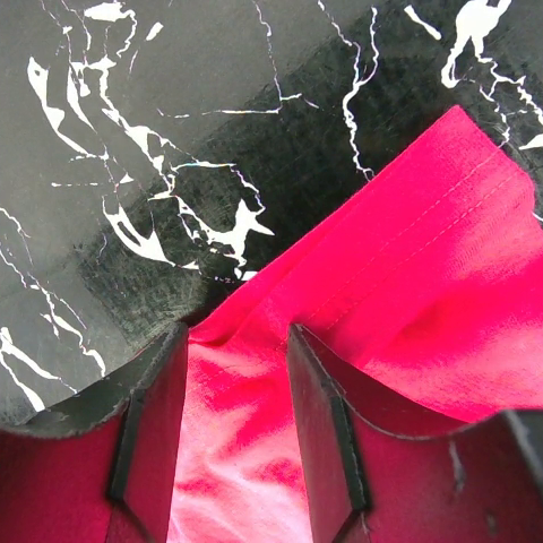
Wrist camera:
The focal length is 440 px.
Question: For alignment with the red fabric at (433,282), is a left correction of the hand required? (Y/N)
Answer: N

